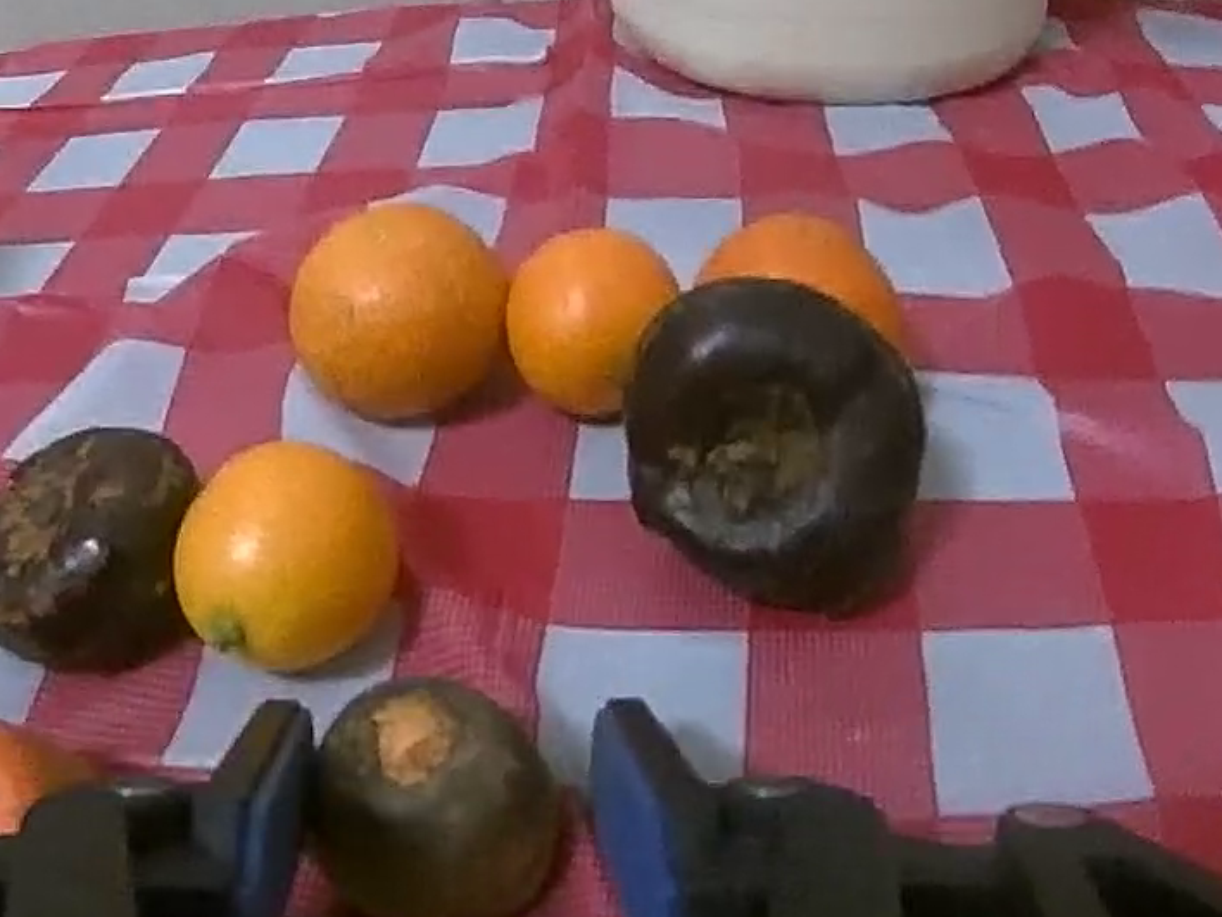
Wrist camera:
Tallying items from right to left across the image, does the orange near (396,309) get tallied before the dark brown fruit near (779,427)? -> no
If I pad the canvas so the orange near (396,309) ends up centred, which side needs no padding, right or left? -> right
